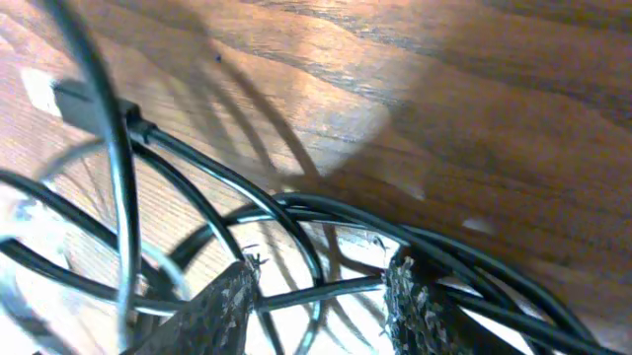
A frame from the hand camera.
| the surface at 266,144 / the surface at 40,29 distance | 15.8 cm |
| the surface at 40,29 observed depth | 17.1 cm |
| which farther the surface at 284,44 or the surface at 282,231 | the surface at 282,231 |
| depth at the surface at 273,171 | 11.4 cm |
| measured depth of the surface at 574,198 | 7.1 cm |
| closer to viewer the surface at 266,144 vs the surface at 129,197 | the surface at 129,197 |
